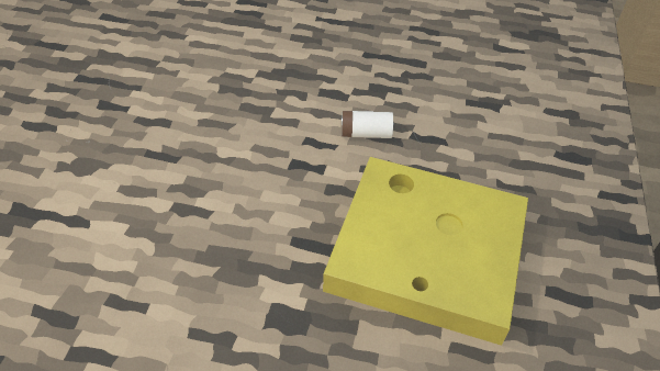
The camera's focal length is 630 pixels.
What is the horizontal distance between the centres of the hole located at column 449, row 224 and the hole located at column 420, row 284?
7 cm

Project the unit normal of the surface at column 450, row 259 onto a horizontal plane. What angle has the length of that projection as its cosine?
90 deg

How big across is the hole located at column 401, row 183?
2 cm

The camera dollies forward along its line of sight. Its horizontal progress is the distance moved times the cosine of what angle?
50 deg

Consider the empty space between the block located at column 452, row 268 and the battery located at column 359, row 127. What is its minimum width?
4 cm

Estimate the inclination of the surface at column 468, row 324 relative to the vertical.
0 deg

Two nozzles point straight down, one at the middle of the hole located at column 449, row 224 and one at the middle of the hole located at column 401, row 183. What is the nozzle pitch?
6 cm

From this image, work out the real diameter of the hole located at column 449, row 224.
2 cm

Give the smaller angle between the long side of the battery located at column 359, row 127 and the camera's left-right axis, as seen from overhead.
1 deg

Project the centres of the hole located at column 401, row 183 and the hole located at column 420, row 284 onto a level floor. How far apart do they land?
10 cm

